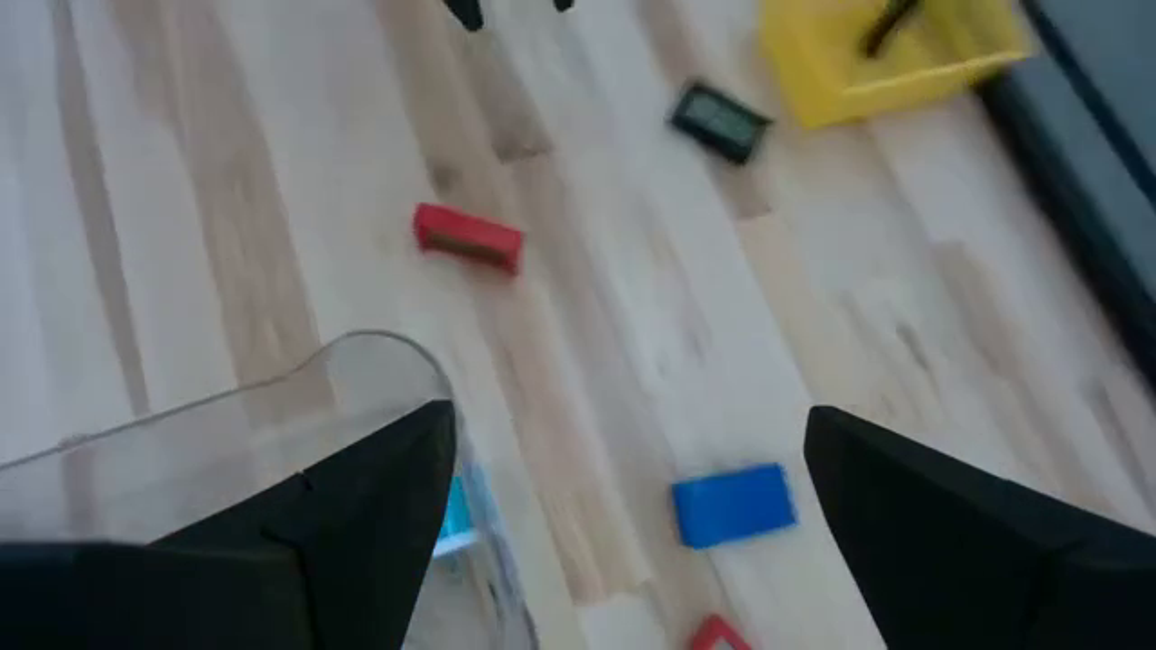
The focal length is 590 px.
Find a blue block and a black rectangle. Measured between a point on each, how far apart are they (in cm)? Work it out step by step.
Blue block: at (734, 502), depth: about 31.7 cm
Black rectangle: at (719, 120), depth: about 38.9 cm
Difference across the image: about 23.4 cm
Depth difference = 38.9 - 31.7 = 7.2 cm
Straight-line distance = sqrt(difference across the image^2 + depth difference^2) = sqrt(23.4^2 + 7.2^2) = 24.5 cm
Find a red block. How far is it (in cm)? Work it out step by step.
Location: (468, 235)
Edges: (412, 221), (521, 253)
Apparent size = sqrt((521 - 412)^2 + (253 - 221)^2) = 114 px
Actual size: about 6.3 cm
Depth = focal length * actual size / apparent size = 590 * 6.3 / 114 = 32.6 cm
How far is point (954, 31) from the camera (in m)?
0.420
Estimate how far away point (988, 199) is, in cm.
41.5
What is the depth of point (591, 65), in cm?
40.4
